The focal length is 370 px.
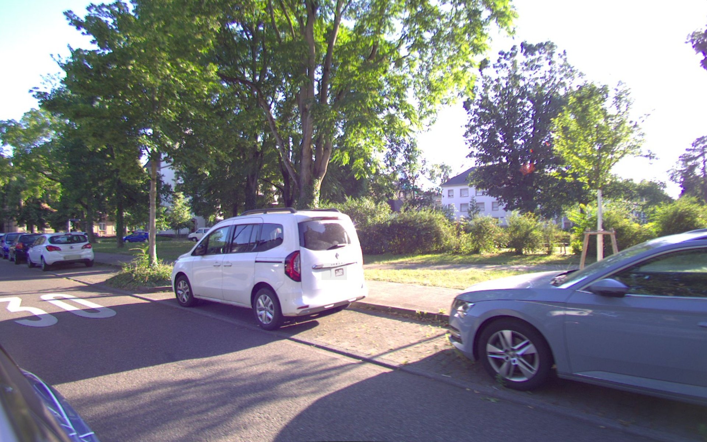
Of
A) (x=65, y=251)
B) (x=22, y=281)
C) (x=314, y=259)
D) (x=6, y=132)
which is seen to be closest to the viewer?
(x=314, y=259)

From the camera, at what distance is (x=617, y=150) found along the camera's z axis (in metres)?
8.69

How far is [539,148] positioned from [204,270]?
4839cm

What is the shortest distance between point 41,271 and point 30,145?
960 inches

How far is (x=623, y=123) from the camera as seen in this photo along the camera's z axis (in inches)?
330

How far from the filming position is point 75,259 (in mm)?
14941

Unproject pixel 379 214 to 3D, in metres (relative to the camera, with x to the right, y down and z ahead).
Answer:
(1.54, -0.26, 17.96)

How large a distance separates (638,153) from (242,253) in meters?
9.87

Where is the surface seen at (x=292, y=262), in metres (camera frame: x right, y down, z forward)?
(-0.81, 0.60, 5.33)

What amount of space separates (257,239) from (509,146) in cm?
4957

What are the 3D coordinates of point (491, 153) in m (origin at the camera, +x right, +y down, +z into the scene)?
(19.79, -8.85, 50.74)

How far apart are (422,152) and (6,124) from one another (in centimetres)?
3587

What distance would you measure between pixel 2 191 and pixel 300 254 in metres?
80.0

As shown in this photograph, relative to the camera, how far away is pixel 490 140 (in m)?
49.7

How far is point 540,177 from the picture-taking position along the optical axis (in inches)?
2084

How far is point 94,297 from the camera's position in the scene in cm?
841

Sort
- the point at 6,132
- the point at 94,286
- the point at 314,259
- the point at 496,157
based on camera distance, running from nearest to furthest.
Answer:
the point at 314,259 < the point at 94,286 < the point at 6,132 < the point at 496,157

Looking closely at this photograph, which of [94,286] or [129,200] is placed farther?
[129,200]

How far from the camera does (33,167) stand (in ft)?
99.0

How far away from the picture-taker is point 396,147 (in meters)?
27.2

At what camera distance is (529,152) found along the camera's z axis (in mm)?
54153

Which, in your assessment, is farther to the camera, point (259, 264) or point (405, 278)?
point (405, 278)
